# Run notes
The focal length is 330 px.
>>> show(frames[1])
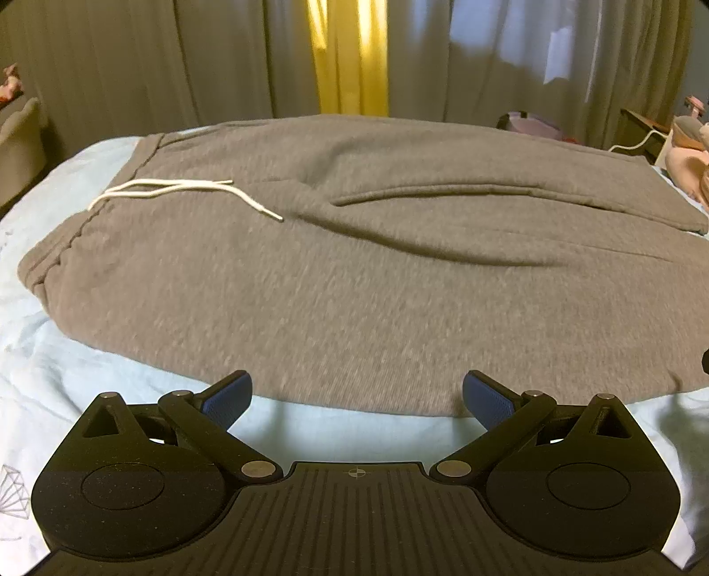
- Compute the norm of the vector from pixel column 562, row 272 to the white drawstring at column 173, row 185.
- 13.5 inches or so.
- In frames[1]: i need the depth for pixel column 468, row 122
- Maybe 39.7 inches.
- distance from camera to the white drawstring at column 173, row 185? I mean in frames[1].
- About 10.4 inches from the camera.
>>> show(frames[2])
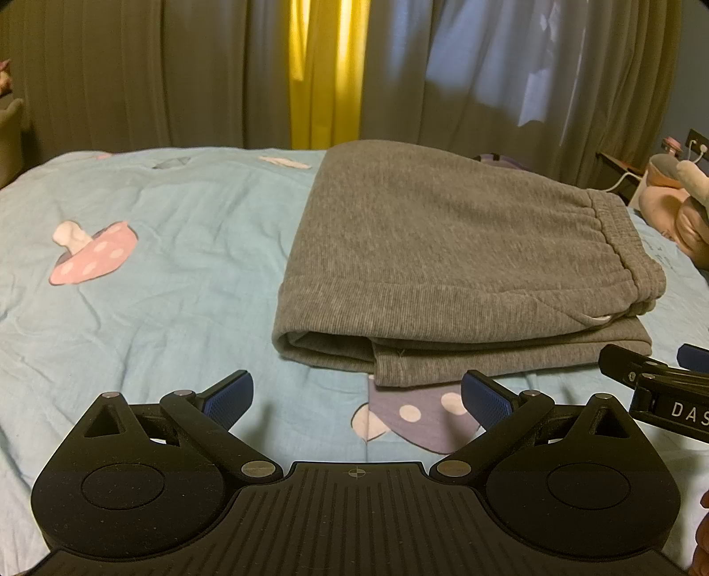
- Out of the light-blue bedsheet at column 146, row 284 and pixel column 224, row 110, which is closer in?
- The light-blue bedsheet at column 146, row 284, it seems.
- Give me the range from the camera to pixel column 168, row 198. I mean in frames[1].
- I'd say 10.1 inches.
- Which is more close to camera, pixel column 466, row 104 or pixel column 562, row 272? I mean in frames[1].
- It looks like pixel column 562, row 272 is nearer.
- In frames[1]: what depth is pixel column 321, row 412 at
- I'd say 6.2 inches.
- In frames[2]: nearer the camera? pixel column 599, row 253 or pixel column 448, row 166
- Looks like pixel column 599, row 253.
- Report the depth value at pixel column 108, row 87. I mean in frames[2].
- The camera is 26.4 inches from pixel column 108, row 87.
